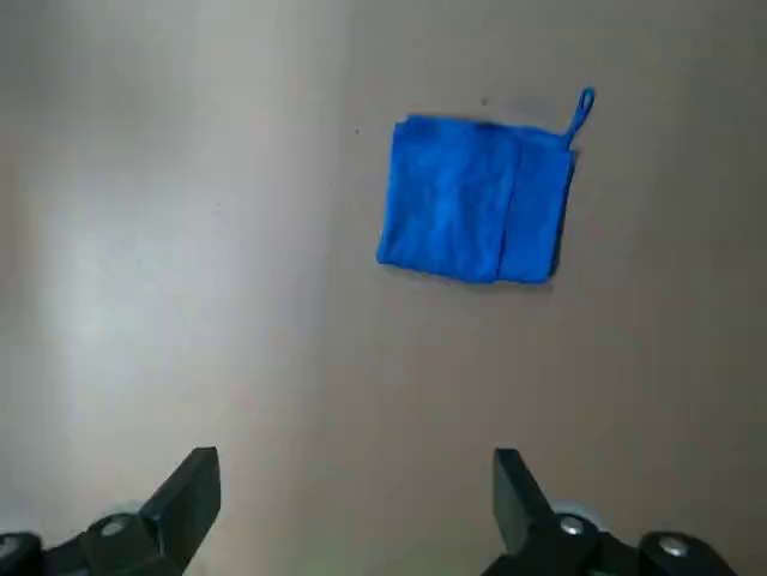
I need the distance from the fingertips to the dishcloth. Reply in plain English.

The Euclidean distance from the gripper fingertips to the dishcloth is 34.1 centimetres.

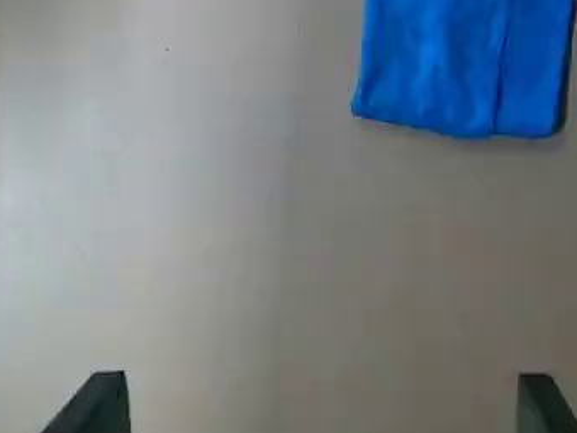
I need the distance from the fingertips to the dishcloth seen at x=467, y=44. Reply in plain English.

The Euclidean distance from the gripper fingertips to the dishcloth seen at x=467, y=44 is 43.1 centimetres.

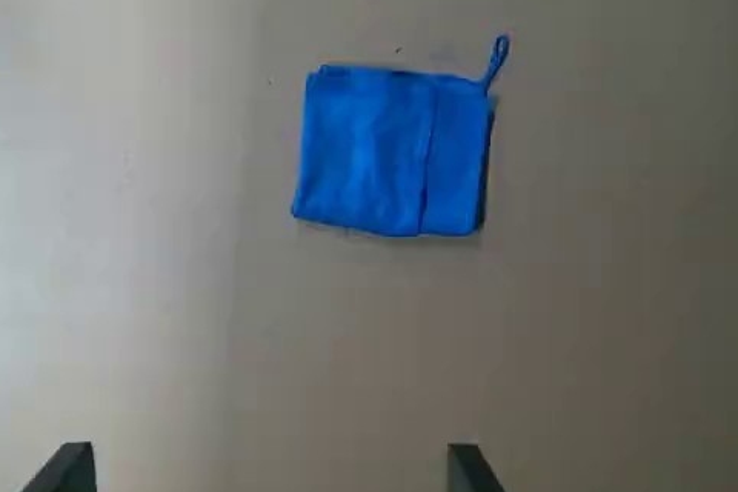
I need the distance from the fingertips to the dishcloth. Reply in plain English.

The Euclidean distance from the gripper fingertips to the dishcloth is 43.3 centimetres.

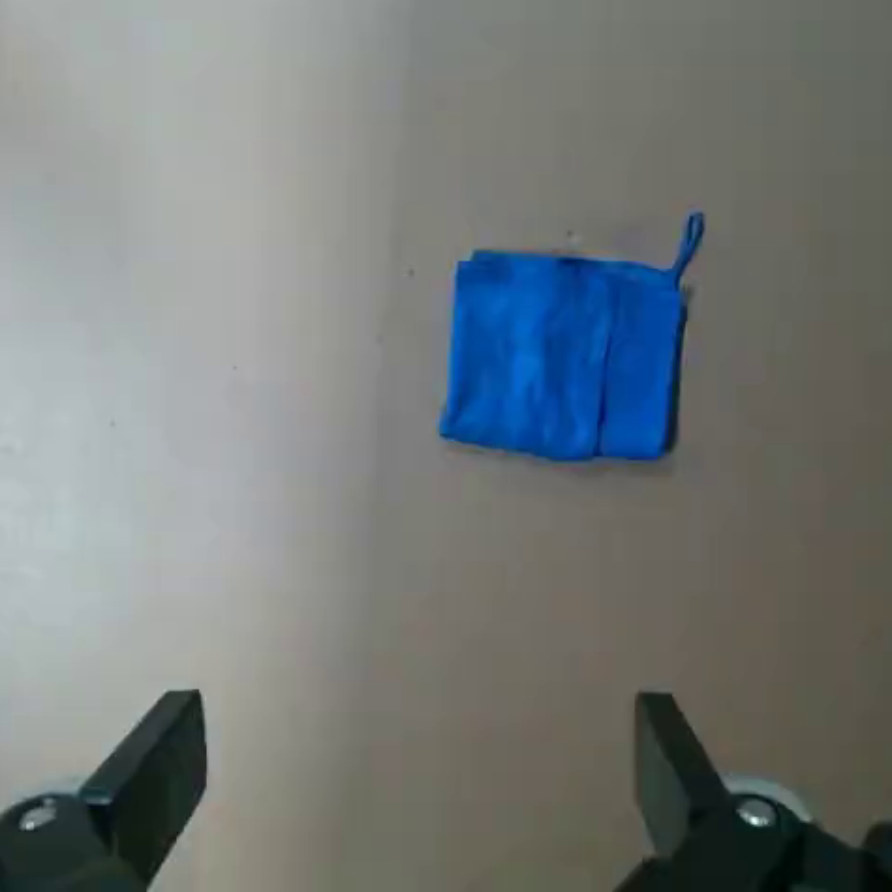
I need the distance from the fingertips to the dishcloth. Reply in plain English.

The Euclidean distance from the gripper fingertips to the dishcloth is 42.5 centimetres.

